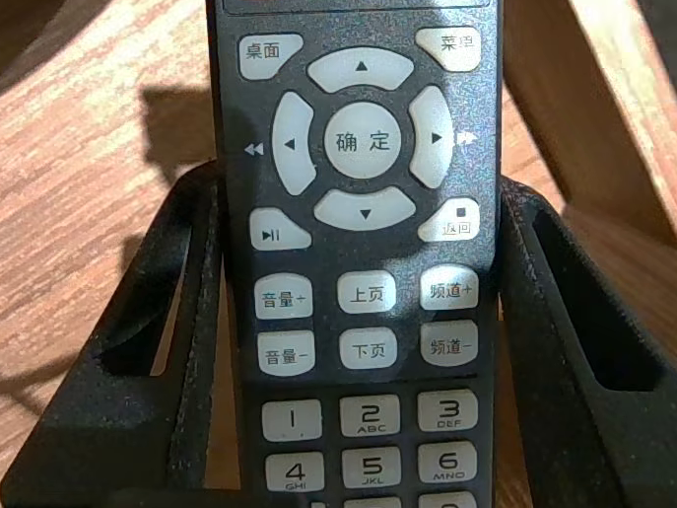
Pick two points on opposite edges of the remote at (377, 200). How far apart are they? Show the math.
Actual size ≈ 3.9 cm
Opposite edges: (223, 200), (497, 200)
Size in the image = 497 − 223 = 274 px
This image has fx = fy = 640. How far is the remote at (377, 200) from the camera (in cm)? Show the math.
Depth = focal length × actual size / size in the image = 640 × 3.9 / 274 = 9.1 cm
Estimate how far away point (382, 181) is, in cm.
9.1
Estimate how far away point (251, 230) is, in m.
0.092
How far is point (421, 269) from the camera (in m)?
0.093
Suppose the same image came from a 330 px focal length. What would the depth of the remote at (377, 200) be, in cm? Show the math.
Depth = focal length × actual size / size in the image = 330 × 3.9 / 274 = 4.7 cm
